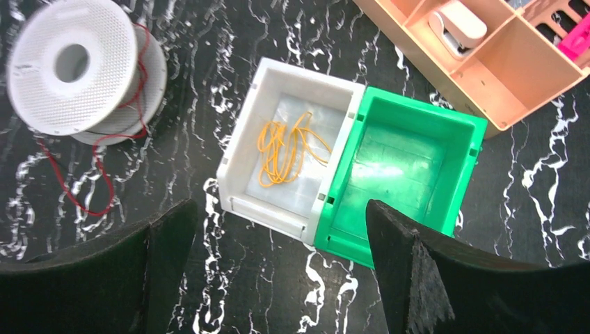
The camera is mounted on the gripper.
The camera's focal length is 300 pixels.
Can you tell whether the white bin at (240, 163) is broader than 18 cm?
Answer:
No.
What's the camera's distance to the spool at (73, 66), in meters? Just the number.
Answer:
0.419
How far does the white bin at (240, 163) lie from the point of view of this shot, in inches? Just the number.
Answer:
13.9
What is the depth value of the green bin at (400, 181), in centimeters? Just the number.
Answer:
36.6
